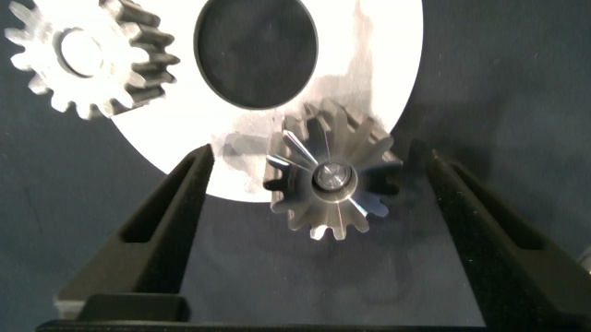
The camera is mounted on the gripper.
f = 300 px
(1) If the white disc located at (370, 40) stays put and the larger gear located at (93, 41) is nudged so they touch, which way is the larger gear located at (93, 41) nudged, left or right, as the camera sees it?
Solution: right
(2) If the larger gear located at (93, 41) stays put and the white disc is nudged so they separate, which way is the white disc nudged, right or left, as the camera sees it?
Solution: right
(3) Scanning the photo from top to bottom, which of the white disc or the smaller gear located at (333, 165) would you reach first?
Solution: the white disc
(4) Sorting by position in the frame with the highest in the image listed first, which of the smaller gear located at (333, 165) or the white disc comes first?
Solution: the white disc
